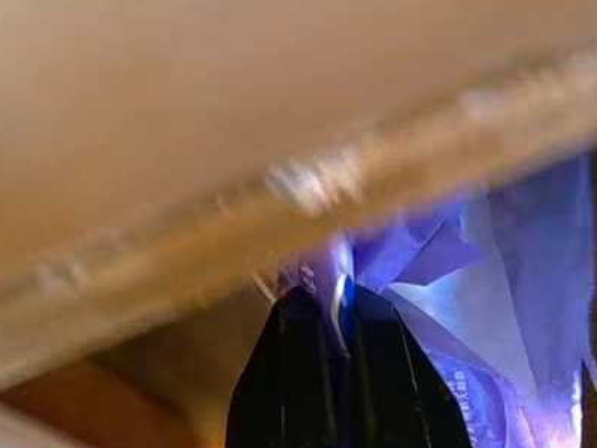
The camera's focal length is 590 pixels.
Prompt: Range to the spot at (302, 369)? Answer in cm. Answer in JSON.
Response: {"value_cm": 8.1}

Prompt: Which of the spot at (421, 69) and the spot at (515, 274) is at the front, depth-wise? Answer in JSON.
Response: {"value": "spot at (421, 69)"}

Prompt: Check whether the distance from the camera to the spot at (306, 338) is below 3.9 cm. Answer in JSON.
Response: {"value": false}

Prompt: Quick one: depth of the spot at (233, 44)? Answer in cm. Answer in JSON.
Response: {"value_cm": 8.9}

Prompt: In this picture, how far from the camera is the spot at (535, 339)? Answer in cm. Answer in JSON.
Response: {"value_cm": 12.3}

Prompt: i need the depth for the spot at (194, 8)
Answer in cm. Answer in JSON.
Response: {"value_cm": 8.9}

